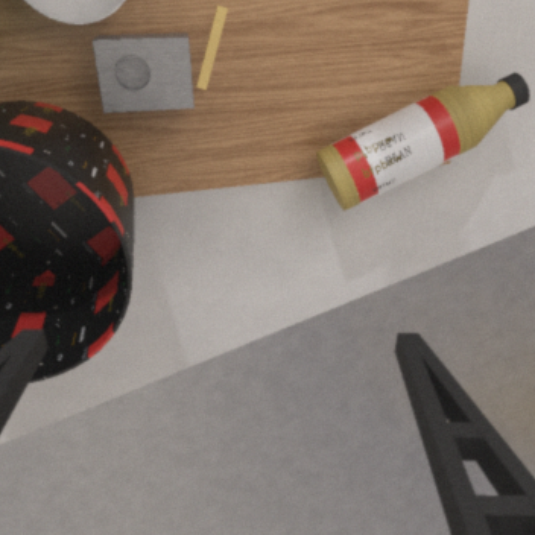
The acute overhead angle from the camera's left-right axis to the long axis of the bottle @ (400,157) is 25 deg.
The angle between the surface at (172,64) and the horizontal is 0 deg.
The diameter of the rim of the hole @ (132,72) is 2.7 cm.
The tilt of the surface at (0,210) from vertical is 90 deg.
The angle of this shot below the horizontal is 59 deg.
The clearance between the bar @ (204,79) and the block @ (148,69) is 0.4 cm.
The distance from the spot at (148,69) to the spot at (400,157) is 22.1 cm.
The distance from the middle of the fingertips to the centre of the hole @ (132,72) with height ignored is 3.7 cm.
